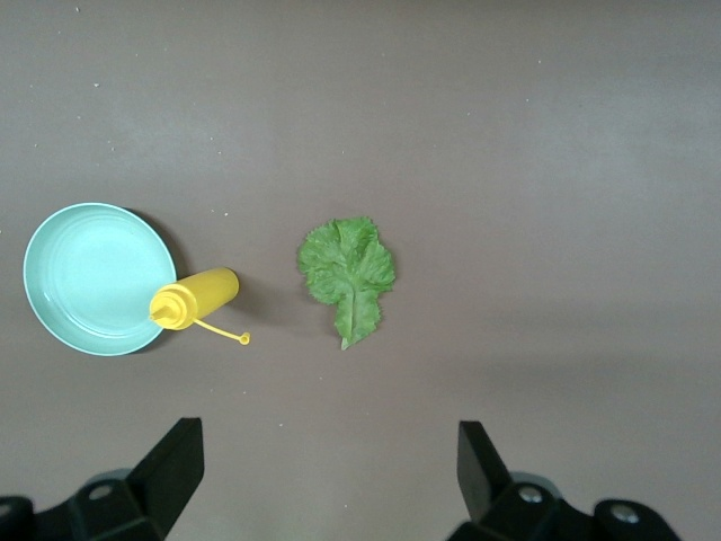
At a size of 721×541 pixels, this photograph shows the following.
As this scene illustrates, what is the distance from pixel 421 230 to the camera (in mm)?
552

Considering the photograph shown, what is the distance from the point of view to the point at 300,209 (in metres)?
0.553

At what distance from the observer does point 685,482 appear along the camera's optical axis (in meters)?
0.591

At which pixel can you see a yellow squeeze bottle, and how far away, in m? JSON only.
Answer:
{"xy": [197, 298], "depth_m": 0.452}

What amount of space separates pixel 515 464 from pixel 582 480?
0.317 ft

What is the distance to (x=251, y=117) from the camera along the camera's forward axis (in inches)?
21.16

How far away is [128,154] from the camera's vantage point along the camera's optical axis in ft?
1.801

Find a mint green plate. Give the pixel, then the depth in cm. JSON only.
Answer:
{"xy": [96, 278], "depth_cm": 56.8}

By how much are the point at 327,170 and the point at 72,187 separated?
0.331 metres

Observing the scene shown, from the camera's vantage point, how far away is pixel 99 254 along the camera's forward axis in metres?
0.563

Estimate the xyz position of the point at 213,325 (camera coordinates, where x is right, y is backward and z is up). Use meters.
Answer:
(-0.200, -0.580, -0.070)

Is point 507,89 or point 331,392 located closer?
point 507,89

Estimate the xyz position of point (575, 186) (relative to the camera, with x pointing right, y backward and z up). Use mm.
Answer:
(263, -538, 107)

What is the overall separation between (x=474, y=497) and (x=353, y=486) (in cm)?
53.9

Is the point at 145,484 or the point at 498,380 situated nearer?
the point at 145,484

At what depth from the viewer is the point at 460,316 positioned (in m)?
0.567

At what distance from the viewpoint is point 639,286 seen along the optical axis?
0.554 m

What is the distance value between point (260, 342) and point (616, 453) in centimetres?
50.6

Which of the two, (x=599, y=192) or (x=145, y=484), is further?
(x=599, y=192)

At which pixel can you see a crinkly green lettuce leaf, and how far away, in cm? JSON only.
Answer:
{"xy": [347, 272], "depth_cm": 54.9}
